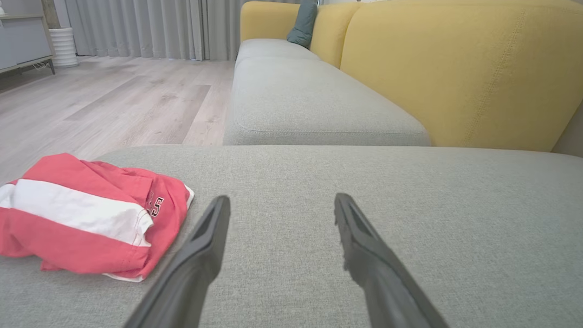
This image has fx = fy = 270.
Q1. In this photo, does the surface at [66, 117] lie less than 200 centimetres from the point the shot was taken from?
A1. yes

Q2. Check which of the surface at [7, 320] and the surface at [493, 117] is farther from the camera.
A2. the surface at [493, 117]

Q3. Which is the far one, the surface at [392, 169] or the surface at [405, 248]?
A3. the surface at [392, 169]

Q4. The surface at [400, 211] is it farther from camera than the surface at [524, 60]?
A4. no

